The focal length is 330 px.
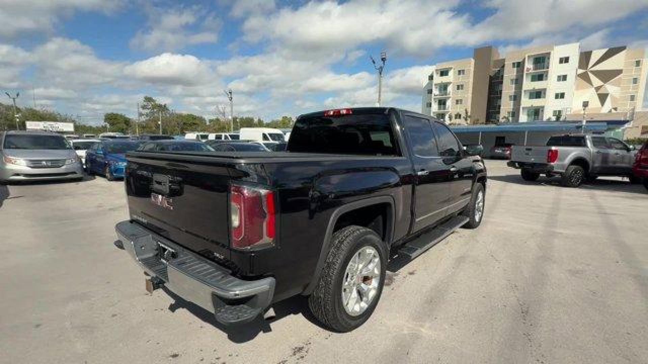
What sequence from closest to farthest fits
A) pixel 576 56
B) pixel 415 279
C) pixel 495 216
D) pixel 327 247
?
1. pixel 327 247
2. pixel 415 279
3. pixel 495 216
4. pixel 576 56

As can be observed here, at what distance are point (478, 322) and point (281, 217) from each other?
2.12 m

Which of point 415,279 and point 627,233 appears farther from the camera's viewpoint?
point 627,233

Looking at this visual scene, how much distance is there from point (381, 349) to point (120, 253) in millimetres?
3752

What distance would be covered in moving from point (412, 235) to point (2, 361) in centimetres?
372

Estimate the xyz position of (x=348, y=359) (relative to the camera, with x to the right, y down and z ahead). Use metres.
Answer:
(0.18, 1.33, 2.43)

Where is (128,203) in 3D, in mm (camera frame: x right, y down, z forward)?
(-2029, 219, 3375)

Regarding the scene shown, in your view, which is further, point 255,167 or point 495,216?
point 495,216

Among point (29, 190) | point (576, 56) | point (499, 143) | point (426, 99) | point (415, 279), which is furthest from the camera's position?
point (426, 99)

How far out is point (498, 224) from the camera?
628cm

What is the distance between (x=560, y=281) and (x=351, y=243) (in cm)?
285

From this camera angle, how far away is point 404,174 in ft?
10.8

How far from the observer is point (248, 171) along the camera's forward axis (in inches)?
79.5

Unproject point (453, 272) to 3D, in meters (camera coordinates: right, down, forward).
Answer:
(1.59, 1.11, 3.99)

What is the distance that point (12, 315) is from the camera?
2914mm

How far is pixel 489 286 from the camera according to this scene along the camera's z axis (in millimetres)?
3635

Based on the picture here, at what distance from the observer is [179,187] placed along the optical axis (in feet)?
8.19

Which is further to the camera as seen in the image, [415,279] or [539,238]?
[539,238]

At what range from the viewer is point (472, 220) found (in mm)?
5703

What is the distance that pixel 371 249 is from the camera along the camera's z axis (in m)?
2.90

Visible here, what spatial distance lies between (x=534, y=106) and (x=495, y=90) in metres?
11.4

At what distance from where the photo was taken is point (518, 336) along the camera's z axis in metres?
2.71

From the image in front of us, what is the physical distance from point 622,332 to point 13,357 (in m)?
4.85
